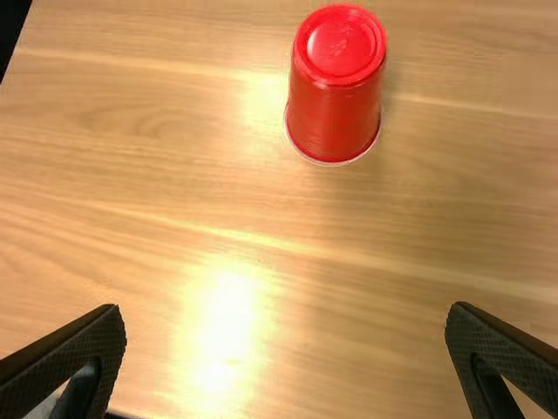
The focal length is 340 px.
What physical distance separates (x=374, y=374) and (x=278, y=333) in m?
0.090

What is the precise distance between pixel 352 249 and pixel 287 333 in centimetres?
9.6

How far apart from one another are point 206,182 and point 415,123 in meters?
0.212

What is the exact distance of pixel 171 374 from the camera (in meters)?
0.308

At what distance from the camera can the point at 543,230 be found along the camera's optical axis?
29.9 cm

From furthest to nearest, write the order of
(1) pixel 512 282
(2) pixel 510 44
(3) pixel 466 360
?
(2) pixel 510 44
(1) pixel 512 282
(3) pixel 466 360

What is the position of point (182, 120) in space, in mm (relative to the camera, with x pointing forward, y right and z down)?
(353, -103, -91)

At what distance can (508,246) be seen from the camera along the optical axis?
30.0 cm

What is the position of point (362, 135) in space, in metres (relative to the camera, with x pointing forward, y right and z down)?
(0.296, 0.070, -0.063)

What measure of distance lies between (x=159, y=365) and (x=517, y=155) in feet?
1.257

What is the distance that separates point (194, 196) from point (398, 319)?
0.221m

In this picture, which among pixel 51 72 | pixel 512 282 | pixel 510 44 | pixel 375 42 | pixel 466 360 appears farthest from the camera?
pixel 51 72

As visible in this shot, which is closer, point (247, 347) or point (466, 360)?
point (466, 360)

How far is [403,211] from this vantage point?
31.4 cm

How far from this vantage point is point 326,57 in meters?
0.228

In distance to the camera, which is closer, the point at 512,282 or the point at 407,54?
the point at 512,282

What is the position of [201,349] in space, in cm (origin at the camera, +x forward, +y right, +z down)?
(31.0, -7.3, 12.9)

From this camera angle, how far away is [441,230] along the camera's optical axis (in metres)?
0.308

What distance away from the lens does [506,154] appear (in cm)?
31.4

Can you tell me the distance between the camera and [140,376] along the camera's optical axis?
310mm

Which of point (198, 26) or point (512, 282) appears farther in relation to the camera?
point (198, 26)

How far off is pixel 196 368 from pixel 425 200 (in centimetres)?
25.9

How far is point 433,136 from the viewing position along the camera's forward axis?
1.063 feet
